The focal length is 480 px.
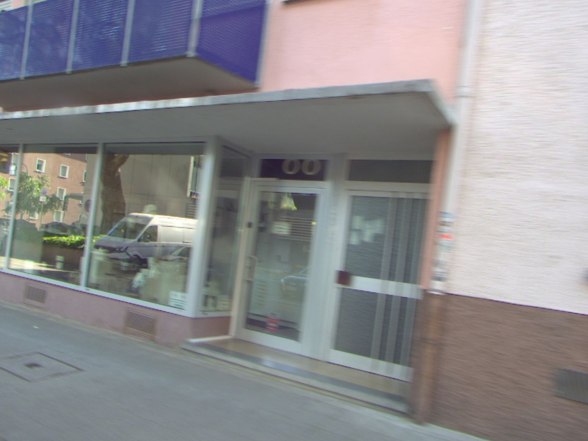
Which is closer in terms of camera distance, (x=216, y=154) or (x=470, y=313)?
(x=470, y=313)

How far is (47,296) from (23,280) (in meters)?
0.69

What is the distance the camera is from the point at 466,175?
14.4 feet

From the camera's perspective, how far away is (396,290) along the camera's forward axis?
17.5ft

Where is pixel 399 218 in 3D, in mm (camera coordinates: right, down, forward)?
(1175, -15, 5399)

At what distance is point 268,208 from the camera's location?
34.1 feet

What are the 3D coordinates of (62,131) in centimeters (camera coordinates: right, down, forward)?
(-331, -121, 677)

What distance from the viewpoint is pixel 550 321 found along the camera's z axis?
3.88m

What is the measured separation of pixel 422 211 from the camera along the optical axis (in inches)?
206

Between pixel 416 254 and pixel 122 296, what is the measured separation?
3.90 meters

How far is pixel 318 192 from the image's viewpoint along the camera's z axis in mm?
6001

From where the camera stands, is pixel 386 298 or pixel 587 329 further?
pixel 386 298

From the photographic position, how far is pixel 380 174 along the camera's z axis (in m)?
5.66

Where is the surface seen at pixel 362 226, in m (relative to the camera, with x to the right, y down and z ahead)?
(0.80, 0.07, 5.68)

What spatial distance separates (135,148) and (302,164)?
2.75 meters

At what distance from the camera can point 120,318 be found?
630 centimetres

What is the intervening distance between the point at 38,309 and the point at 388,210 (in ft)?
18.2

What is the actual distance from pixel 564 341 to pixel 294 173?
11.7 ft

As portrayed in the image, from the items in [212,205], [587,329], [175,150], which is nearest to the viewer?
[587,329]

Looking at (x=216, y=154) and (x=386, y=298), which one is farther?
(x=216, y=154)

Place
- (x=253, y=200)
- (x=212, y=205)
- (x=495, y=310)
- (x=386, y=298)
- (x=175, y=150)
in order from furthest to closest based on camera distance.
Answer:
(x=175, y=150) → (x=253, y=200) → (x=212, y=205) → (x=386, y=298) → (x=495, y=310)

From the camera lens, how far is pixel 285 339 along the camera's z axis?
7.74 meters

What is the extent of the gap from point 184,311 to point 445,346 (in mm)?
3096
